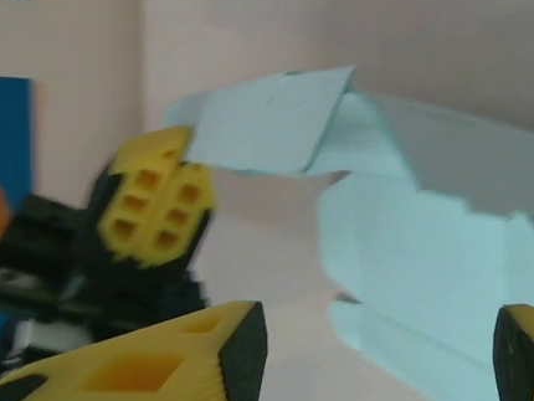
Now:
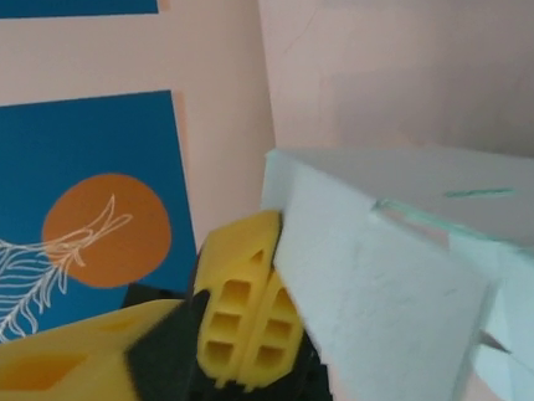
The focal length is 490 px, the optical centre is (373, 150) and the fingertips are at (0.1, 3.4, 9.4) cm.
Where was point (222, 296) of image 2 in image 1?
[135, 181]
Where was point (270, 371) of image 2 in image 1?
[164, 253]
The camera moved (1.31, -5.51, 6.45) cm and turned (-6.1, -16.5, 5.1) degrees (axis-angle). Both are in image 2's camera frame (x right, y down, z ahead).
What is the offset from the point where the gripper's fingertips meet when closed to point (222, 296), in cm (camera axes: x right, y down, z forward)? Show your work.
In image 1: (135, 181)
Lens distortion: small
With the camera's turn undone = (135, 181) rotated by (6.1, 16.5, -5.1) degrees = (293, 141)
Shift in y = 141 - 296 = -155 px
Pixels from centre = 141 - 150 = -9 px
Depth = (focal length × move down - pixels from centre × move ahead) / shift = (490 × (-5.51) - (-9) × 6.45) / (-155) = (-2699.9 - (-58.05)) / (-155) = -2641.85 / (-155) = 17.0 cm
Right of the camera = (x - centre x) × depth / focal length = (222 - 373) × 17.0 / 490 = -5.2 cm
Down from the camera = (y - centre y) × depth / focal length = (296 - 150) × 17.0 / 490 = 5.1 cm
From the fingertips = (right, down, depth) - fingertips = (-5.2, 5.1, 17.0) - (0.1, 3.4, 9.4) = (-5.3, 1.7, 7.6) cm
Between the fingers? no
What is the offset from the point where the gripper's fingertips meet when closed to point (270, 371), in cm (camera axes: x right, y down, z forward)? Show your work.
In image 1: (164, 253)
Lens distortion: small
With the camera's turn undone = (164, 253) rotated by (6.1, 16.5, -5.1) degrees = (325, 204)
Shift in y = 204 - 371 = -167 px
Pixels from centre = 204 - 150 = 54 px
Depth = (focal length × move down - pixels from centre × move ahead) / shift = (490 × (-5.51) - 54 × 6.45) / (-167) = (-2699.9 - 348.3) / (-167) = -3048.2 / (-167) = 18.3 cm
Right of the camera ≈ -3.9 cm
Down from the camera ≈ 8.4 cm
From the fingertips = (right, down, depth) - fingertips = (-3.9, 8.4, 18.3) - (0.1, 3.4, 9.4) = (-4.0, 5.0, 8.9) cm
Between the fingers? no
